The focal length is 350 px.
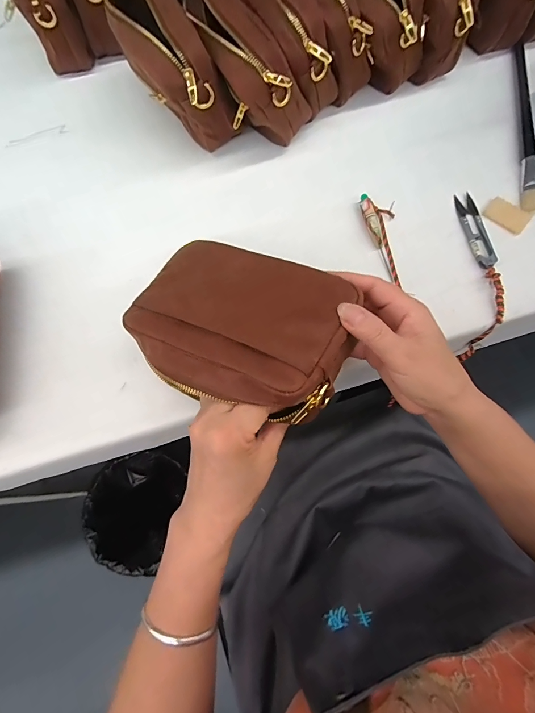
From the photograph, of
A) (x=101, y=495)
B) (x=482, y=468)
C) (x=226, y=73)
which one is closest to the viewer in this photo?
(x=482, y=468)

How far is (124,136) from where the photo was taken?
0.473 meters

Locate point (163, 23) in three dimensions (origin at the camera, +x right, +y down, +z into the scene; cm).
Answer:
(-10.3, -33.4, 35.3)

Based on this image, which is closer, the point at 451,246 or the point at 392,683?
the point at 392,683

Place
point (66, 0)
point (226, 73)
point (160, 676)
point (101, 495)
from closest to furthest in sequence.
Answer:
1. point (160, 676)
2. point (226, 73)
3. point (66, 0)
4. point (101, 495)

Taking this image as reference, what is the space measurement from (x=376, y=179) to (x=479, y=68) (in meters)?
0.269

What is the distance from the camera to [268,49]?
359 mm

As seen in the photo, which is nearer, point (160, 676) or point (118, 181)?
point (160, 676)

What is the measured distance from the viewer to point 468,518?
0.428 m

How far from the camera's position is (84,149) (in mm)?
463

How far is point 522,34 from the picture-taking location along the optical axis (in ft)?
1.570

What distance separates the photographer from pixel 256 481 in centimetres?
25.7

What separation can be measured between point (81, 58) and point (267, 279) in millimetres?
488

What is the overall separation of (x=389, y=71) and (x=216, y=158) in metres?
0.245

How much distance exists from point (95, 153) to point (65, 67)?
0.160m

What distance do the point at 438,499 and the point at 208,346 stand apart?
1.235 feet

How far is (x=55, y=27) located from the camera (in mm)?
459

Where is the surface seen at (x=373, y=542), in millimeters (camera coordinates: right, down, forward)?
(101, 176, 332)

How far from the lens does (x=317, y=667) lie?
230mm

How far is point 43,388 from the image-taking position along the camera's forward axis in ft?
1.173

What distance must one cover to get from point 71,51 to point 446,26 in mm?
484

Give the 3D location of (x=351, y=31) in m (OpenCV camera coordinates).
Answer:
(0.094, -0.361, 0.387)

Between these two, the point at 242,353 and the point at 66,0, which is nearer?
the point at 242,353
